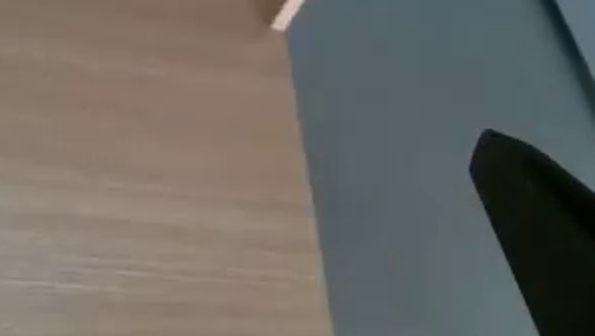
Query: What's the distance from my viewpoint to the spot at (276, 236), in inches?
Result: Around 21.7 inches.
Query: Which is nearer to us in this shot, the spot at (274, 194) or the spot at (523, 43)?
Result: The spot at (274, 194).
Query: What's the distance to the spot at (557, 105) from the camera position, in inches?
Result: Around 77.2 inches.
Query: What distance separates the spot at (407, 198) from the camera, in inches?
Result: Around 62.5 inches.
Query: What's the depth of the spot at (278, 334) in this frame, in inches?
Result: Around 20.0 inches.
Query: Say the depth of the spot at (216, 312). Answer in inches.
Result: Around 19.2 inches.
